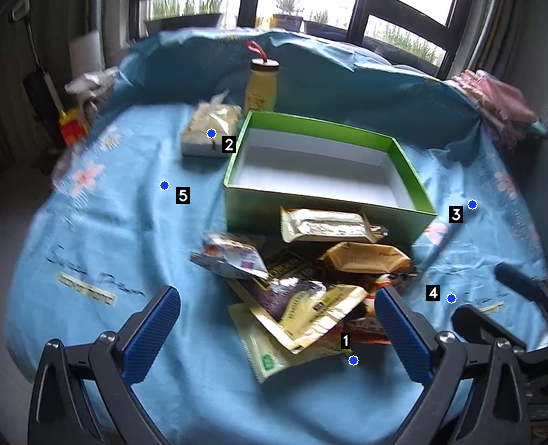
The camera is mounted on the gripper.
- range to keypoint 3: 388 mm
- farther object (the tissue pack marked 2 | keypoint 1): the tissue pack marked 2
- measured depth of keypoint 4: 243 mm
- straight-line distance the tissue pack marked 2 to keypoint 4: 442 mm
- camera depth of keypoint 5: 309 mm
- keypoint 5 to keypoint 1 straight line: 328 mm
